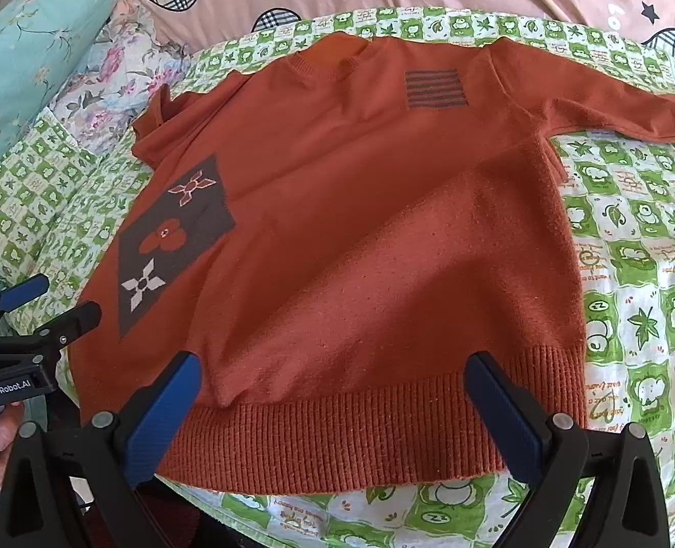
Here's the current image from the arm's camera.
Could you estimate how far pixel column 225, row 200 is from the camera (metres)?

about 0.296 metres

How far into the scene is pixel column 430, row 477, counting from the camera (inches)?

about 5.2 inches

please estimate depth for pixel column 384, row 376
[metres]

about 0.175 metres

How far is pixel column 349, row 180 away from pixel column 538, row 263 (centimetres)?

about 17.1 centimetres

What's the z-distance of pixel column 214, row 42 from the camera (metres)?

about 0.535 metres

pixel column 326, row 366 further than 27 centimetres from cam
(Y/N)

N

